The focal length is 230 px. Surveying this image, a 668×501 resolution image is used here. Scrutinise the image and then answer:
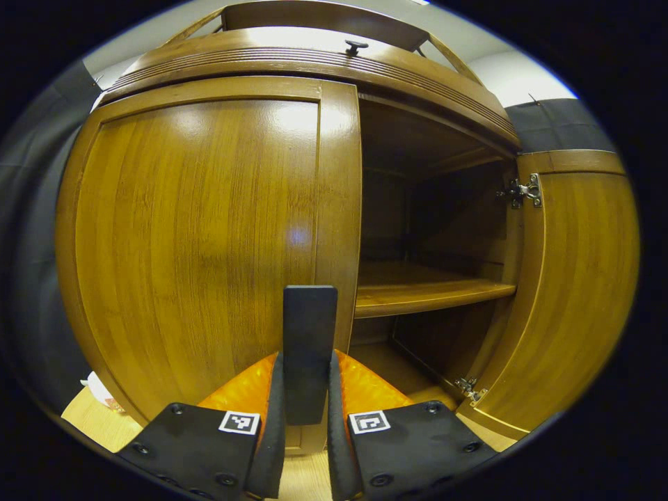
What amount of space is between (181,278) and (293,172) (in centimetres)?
11.9

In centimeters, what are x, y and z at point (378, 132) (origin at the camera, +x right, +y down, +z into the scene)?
(6.6, -18.2, 26.2)

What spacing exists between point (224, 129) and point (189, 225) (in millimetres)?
85

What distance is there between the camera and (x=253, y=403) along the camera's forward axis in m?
0.070

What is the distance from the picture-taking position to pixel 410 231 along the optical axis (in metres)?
0.519

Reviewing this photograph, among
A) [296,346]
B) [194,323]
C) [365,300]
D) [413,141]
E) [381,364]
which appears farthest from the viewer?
[381,364]

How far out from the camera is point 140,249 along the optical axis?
11.8 cm

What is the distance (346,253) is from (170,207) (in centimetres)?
13.3

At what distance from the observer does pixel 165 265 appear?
126mm

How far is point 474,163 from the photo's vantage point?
0.297 meters

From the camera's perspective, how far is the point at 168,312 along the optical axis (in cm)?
12.9

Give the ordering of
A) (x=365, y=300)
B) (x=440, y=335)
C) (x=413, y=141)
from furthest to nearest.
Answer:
1. (x=440, y=335)
2. (x=413, y=141)
3. (x=365, y=300)

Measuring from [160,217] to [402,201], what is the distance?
1.659ft

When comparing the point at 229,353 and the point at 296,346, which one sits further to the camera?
the point at 229,353

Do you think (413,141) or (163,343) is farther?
(413,141)

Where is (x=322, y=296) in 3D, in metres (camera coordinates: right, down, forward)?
(-0.006, 0.028, 0.117)

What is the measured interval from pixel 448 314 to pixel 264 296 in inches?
15.17

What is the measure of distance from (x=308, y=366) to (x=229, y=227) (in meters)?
0.115

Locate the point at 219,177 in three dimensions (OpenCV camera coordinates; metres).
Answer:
(-0.078, -0.059, 0.132)

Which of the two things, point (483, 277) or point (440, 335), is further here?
point (440, 335)

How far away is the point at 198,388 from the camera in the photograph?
0.458 ft

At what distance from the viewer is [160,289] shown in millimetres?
126

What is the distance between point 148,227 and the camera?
11.9 centimetres
